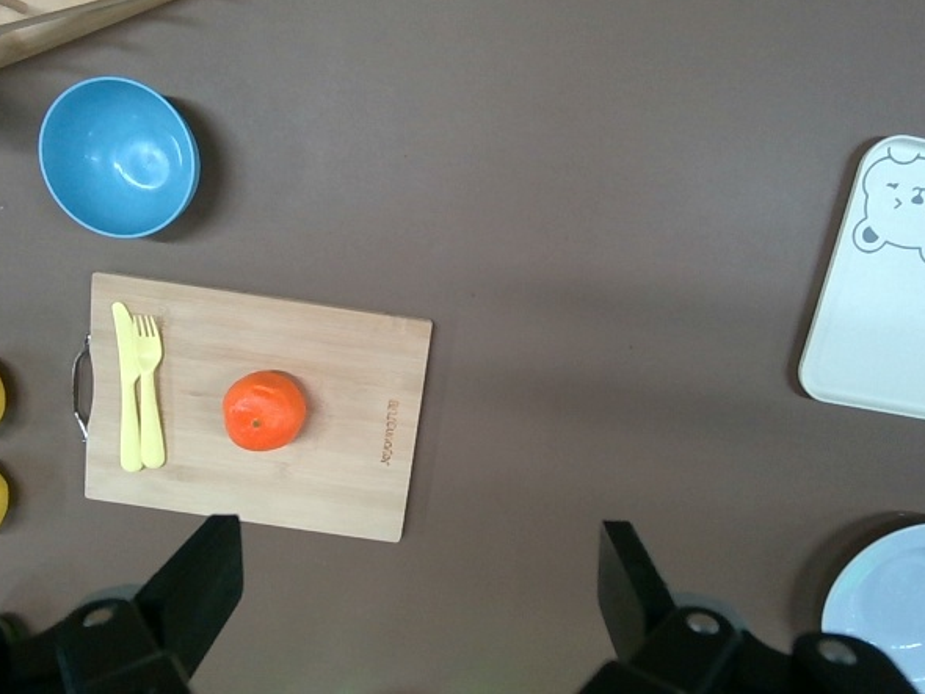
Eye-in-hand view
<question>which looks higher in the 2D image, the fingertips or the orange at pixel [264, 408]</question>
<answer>The orange at pixel [264, 408].</answer>
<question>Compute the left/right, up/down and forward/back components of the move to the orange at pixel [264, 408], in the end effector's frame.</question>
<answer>166 mm to the left; 46 mm down; 379 mm forward.</answer>
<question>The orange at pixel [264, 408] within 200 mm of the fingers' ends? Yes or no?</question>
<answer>No.</answer>
